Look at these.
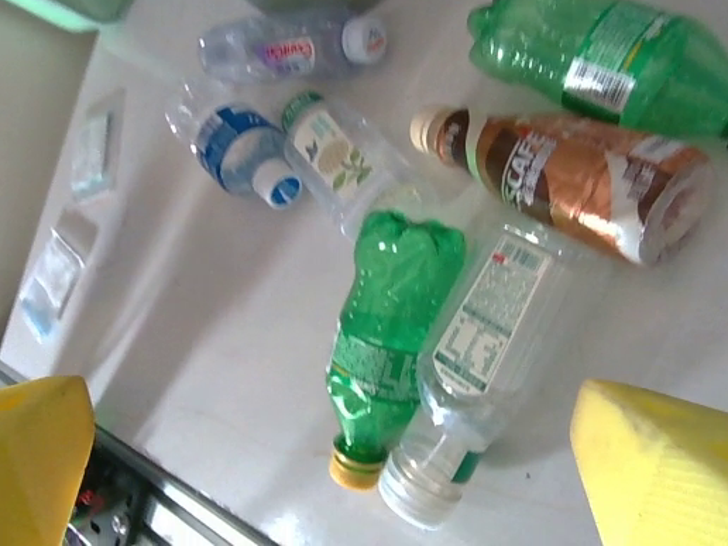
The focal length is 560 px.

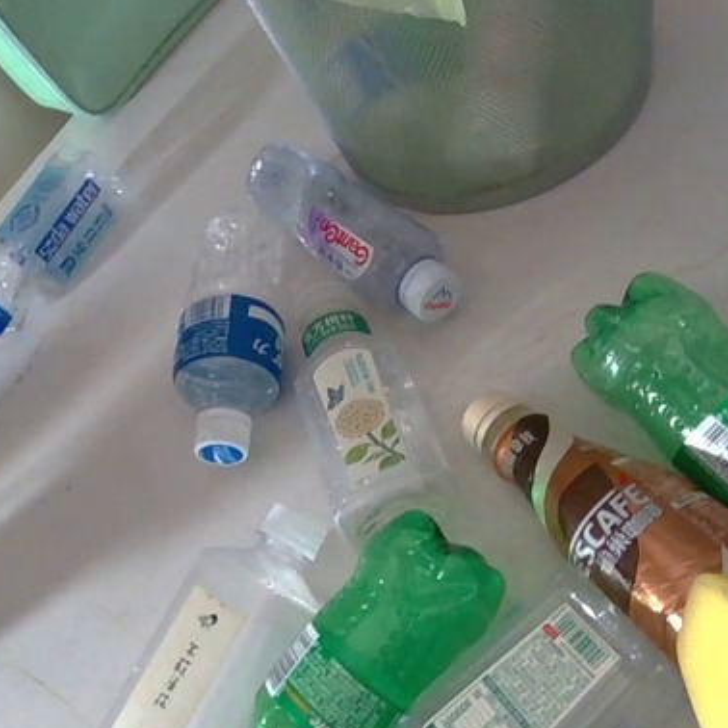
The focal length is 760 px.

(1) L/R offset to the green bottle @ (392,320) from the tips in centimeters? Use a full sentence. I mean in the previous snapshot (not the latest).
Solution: The horizontal offset in the image from the tool tip to the green bottle @ (392,320) is 3 cm right.
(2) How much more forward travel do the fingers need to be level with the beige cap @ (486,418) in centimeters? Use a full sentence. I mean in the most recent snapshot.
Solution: For the fingertips to be even with the beige cap @ (486,418), the arm must advance 24 cm.
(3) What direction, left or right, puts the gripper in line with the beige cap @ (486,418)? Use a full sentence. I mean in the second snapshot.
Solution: Horizontally, the beige cap @ (486,418) is offset from the gripper to the right.
